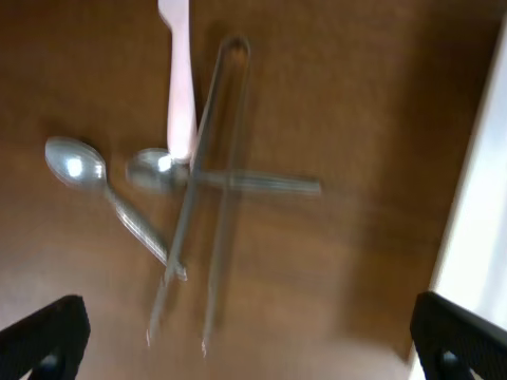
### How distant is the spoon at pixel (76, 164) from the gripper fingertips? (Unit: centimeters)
The fingertips are 19.2 centimeters from the spoon at pixel (76, 164).

